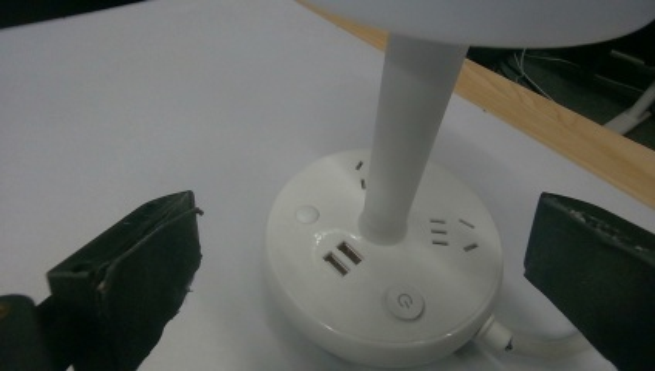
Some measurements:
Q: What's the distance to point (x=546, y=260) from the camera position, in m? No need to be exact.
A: 0.08 meters
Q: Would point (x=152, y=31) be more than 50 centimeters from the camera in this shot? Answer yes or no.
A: No
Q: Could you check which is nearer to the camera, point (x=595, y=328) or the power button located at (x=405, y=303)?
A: Point (x=595, y=328)
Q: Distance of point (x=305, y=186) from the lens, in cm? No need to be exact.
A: 18 centimeters
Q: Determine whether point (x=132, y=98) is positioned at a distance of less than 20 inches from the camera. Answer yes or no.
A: Yes
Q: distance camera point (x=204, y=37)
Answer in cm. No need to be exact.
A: 36 centimeters
